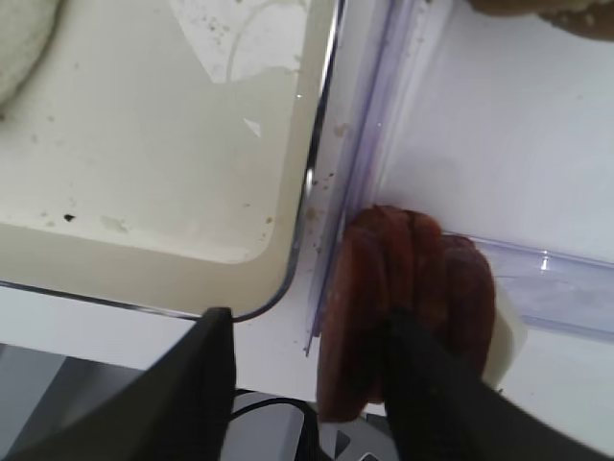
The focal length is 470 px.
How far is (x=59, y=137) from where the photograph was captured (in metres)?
0.170

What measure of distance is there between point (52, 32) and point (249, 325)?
5.25 inches

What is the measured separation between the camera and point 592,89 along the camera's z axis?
0.152 metres

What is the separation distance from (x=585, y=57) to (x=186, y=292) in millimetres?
158

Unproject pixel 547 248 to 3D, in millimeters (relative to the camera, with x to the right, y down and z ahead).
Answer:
(90, 12, 179)

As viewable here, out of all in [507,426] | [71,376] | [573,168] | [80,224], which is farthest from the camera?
[71,376]

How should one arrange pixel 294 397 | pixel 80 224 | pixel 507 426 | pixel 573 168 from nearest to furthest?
pixel 507 426 < pixel 573 168 < pixel 80 224 < pixel 294 397

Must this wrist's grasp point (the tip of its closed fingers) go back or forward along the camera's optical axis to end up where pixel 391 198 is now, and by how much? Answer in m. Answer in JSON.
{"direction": "forward", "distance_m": 0.054}

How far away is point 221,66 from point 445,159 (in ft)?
0.273

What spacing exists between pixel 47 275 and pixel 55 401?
0.849 ft

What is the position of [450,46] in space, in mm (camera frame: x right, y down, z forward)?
(44, -53, 149)

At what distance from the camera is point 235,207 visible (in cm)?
17.9

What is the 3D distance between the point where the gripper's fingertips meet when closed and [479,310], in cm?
4.7

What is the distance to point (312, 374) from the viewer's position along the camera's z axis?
0.716 ft

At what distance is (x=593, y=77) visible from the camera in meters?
0.150

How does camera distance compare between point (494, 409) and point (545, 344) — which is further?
point (545, 344)

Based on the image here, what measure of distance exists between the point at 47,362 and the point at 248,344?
31.1 cm

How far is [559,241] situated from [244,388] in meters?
0.152

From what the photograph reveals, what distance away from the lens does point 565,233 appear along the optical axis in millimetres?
176

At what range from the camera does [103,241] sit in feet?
0.623

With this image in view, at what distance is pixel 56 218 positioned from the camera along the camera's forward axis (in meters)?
0.186

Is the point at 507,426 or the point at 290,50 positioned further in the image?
the point at 290,50

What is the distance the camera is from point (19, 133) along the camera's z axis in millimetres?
171

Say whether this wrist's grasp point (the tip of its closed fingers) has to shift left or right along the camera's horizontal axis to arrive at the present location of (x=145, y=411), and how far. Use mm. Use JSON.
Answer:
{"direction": "left", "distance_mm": 25}

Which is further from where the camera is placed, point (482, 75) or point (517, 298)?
point (517, 298)

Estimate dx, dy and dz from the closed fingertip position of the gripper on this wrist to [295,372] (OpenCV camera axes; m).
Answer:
(-0.007, 0.040, 0.099)

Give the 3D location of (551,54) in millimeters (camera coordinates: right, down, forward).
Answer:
(76, -51, 148)
